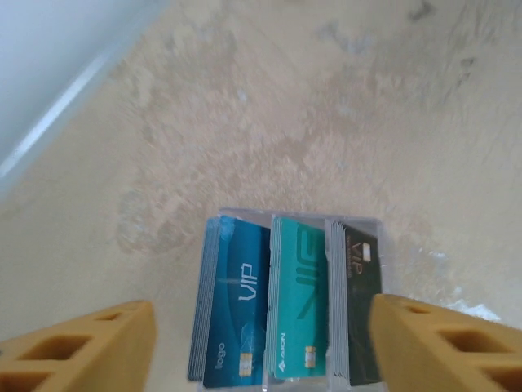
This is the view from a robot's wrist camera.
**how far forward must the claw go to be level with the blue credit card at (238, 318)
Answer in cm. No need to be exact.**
Still 6cm.

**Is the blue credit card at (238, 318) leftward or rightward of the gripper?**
Left, as far as I can tell.

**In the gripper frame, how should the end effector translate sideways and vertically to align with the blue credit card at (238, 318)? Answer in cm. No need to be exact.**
The gripper should go 1cm left and 7cm down.

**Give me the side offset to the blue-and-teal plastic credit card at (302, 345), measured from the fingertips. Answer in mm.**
Best guess: 24mm right.

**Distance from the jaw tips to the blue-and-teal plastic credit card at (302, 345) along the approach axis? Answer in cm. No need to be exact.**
I'd say 5cm.

